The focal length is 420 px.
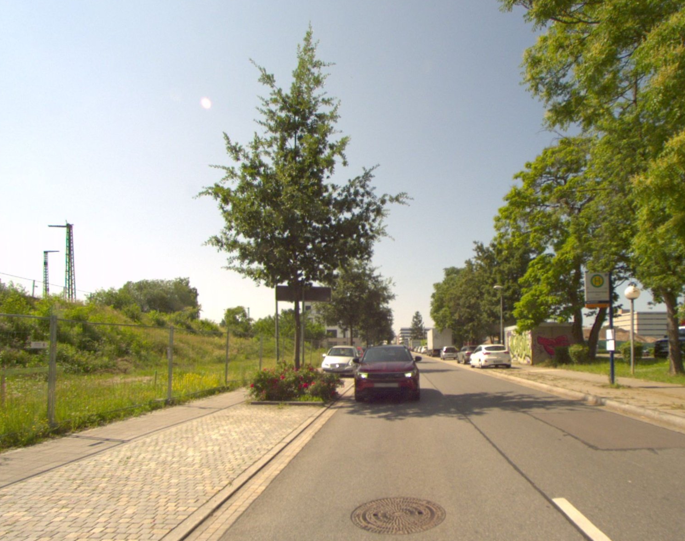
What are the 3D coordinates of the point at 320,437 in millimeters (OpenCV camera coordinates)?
(-389, 3076, 7373)

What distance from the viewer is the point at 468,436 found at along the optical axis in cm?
682

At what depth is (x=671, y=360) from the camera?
43.9ft

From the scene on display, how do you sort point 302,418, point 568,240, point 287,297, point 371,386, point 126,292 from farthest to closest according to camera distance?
point 126,292 → point 568,240 → point 287,297 → point 371,386 → point 302,418

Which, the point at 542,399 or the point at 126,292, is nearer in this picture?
the point at 542,399

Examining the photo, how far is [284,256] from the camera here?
37.7 feet

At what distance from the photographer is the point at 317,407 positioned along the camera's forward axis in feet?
34.2

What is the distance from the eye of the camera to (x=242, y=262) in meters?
11.1

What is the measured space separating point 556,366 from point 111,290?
64807 millimetres

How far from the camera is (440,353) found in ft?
169

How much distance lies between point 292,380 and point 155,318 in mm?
44264

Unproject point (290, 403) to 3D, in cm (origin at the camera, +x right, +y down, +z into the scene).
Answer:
(-139, 367, 1125)

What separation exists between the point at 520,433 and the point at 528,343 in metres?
21.9

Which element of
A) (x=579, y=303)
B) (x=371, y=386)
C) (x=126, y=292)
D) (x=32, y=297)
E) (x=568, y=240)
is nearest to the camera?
(x=371, y=386)

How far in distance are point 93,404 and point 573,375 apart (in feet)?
57.8

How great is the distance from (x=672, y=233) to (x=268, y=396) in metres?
11.1

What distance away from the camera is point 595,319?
22.7m

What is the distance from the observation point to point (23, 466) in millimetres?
5886

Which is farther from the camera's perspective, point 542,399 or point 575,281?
point 575,281

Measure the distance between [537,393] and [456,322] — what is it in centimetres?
3362

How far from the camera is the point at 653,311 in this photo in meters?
13.1

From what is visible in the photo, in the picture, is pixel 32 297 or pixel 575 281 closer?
pixel 575 281

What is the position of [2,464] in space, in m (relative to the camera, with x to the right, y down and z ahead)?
(-4.72, 2.74, 6.03)
